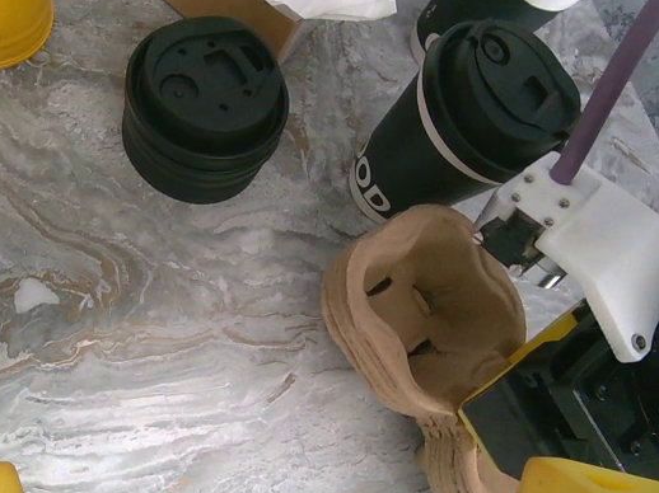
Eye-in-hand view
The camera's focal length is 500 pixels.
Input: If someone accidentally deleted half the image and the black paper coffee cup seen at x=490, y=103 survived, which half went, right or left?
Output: left
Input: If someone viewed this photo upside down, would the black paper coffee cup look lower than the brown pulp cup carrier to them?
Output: yes
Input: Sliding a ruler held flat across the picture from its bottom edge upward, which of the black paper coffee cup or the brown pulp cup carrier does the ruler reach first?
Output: the brown pulp cup carrier
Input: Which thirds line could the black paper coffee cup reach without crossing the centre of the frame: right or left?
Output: right
